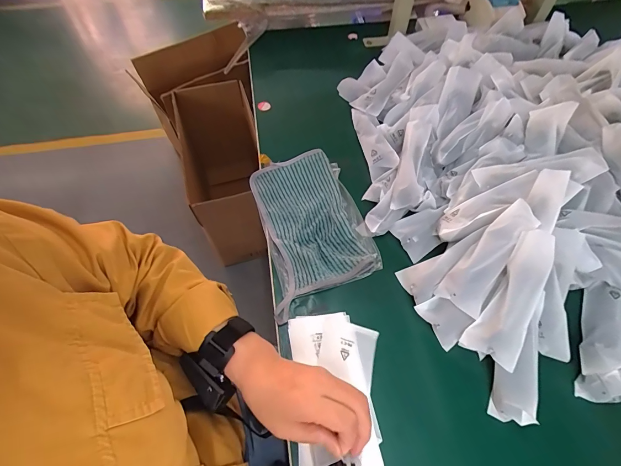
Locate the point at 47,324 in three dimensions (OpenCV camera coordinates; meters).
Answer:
(-0.168, 0.059, 0.205)

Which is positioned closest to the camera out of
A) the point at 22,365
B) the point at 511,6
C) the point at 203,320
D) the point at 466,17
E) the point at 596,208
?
the point at 22,365

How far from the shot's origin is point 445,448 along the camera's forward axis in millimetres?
348

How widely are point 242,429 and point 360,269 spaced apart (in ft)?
0.834

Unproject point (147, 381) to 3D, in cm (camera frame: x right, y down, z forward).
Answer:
(-12.3, 11.2, 24.3)

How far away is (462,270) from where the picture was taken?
39.1 cm

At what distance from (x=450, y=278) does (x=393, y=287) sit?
0.072 meters

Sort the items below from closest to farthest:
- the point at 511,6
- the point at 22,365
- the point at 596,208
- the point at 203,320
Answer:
the point at 22,365, the point at 203,320, the point at 596,208, the point at 511,6

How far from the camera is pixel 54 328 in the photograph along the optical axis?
0.683ft

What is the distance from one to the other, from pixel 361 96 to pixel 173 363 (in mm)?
520

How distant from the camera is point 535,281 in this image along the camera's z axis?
0.368 meters

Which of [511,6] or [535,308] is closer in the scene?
[535,308]

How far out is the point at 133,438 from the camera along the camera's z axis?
215mm

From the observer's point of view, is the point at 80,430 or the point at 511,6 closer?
the point at 80,430

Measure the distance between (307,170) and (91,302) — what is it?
1.154ft

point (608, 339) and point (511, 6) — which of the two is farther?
point (511, 6)

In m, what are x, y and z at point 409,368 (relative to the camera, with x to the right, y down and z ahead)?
(0.120, 0.164, 0.390)

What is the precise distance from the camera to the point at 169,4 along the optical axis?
2.237m

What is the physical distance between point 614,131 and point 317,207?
1.371 feet

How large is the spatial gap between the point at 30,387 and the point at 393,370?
34.1 centimetres

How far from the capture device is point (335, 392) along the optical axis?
29.5 cm

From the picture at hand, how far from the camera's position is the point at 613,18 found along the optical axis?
81.9 cm

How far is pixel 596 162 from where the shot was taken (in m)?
0.423
